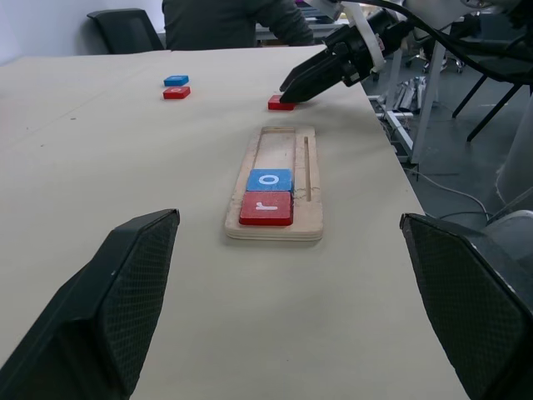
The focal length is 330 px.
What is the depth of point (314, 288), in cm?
15.6
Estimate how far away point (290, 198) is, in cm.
20.0
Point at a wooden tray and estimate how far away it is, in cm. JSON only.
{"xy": [278, 147], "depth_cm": 27.4}
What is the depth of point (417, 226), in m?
0.093
